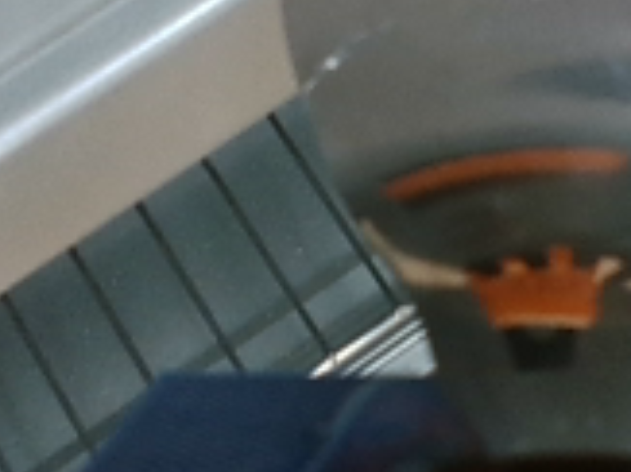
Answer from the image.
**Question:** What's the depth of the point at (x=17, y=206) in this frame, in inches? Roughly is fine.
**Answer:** Roughly 7 inches from the viewpoint.

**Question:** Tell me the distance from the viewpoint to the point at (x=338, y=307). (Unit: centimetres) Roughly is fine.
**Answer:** Maybe 27 centimetres.

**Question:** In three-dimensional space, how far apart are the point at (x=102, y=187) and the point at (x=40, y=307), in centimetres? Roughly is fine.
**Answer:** The distance is about 12 centimetres.

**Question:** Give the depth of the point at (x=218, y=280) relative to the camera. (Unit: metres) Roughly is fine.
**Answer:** It's 0.27 metres away.

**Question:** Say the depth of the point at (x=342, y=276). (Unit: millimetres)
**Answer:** I'd say 269 millimetres.

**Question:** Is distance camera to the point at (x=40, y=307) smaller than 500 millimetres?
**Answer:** Yes.

